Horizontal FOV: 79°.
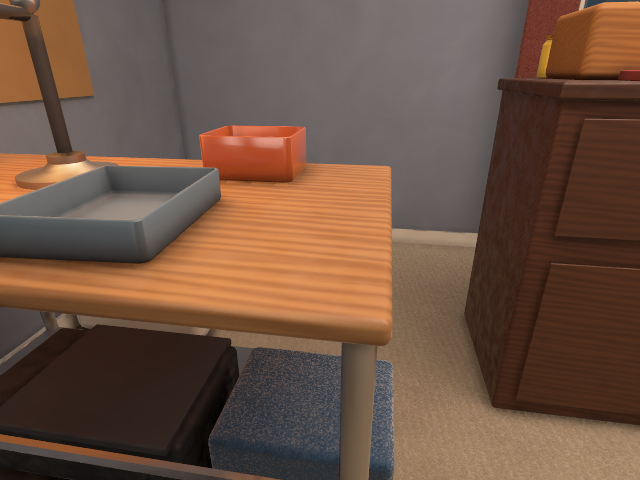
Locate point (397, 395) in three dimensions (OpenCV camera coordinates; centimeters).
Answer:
(27.2, 54.6, 135.7)

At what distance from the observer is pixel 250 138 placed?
74.3 cm

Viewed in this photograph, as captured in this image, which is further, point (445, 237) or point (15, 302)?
point (445, 237)

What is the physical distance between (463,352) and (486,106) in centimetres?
140.7

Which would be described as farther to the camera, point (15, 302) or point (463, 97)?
point (463, 97)

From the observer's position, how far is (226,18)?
2227 mm

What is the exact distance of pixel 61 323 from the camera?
164.3cm

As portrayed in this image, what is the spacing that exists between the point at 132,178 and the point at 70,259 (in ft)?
0.861

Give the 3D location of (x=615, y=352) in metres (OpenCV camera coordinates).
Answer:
(0.865, 0.329, 1.130)

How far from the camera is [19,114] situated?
4.653ft

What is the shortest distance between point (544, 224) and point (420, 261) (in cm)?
129.5

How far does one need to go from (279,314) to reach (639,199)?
40.79 inches

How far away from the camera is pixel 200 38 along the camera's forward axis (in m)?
2.293

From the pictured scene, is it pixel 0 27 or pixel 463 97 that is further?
pixel 463 97

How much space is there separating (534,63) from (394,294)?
1.344 m

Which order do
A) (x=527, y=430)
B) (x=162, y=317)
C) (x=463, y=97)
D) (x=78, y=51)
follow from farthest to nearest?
(x=463, y=97) > (x=78, y=51) > (x=527, y=430) > (x=162, y=317)

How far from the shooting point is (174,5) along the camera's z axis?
88.39 inches

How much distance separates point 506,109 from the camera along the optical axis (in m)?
1.345

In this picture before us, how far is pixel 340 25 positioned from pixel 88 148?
145.3 cm

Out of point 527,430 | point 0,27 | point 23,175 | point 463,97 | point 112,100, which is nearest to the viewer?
point 23,175

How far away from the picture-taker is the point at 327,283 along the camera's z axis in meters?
0.405

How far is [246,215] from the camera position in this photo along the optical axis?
1.963ft

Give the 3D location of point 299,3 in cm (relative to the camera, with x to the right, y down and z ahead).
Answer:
(-11.3, -130.7, 213.6)
